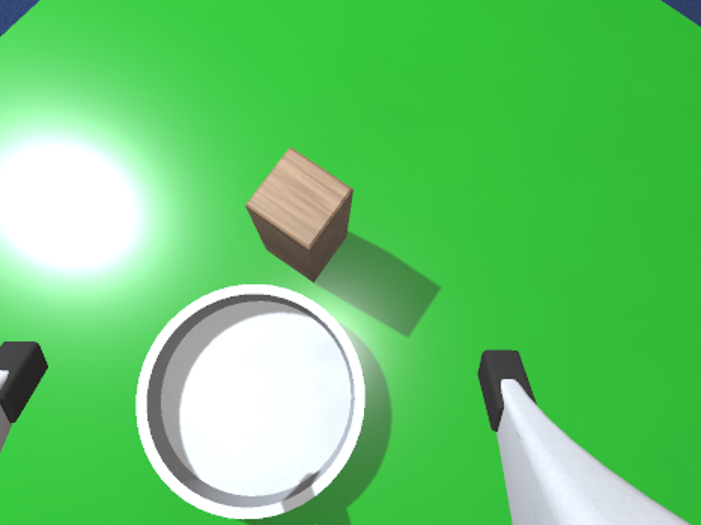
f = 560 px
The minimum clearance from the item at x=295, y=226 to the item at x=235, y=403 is 9 mm.
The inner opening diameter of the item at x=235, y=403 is 78 mm.
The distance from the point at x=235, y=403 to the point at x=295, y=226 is 89 mm.
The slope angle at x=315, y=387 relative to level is 0°.
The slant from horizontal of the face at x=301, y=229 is 1°.
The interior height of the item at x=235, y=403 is 16 mm.
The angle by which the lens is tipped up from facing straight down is 12°.
